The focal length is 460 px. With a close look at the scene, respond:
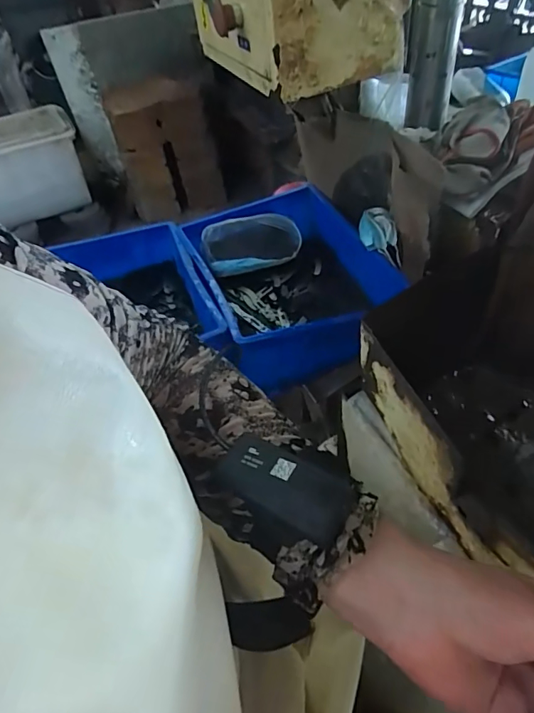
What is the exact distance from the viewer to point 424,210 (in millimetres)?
609

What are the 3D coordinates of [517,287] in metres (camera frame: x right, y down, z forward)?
(0.303, -0.086, 0.537)

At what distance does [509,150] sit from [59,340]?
67.6 cm

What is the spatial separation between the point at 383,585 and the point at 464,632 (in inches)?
1.65

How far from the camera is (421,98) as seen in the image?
0.704 m

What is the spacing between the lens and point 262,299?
87.5cm

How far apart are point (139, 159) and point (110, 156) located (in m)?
0.230

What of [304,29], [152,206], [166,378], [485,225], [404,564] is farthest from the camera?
[152,206]

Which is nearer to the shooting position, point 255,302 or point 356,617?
point 356,617

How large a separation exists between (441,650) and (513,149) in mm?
659

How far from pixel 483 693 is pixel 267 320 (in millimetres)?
654

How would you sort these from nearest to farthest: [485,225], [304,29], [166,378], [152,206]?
[166,378] → [304,29] → [485,225] → [152,206]

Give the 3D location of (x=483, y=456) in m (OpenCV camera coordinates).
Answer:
(0.279, 0.125, 0.588)

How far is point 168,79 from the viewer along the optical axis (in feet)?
6.452

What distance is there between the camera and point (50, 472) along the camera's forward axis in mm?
178

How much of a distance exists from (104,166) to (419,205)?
85.87 inches

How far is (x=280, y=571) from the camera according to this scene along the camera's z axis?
271 millimetres

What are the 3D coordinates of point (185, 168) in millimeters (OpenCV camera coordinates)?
(-377, -896, 2132)

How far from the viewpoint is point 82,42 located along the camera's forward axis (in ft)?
6.576

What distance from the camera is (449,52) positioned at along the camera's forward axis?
0.641 metres

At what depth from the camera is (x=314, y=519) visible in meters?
0.233

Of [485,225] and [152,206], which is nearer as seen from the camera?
[485,225]

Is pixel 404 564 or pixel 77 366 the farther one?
pixel 404 564
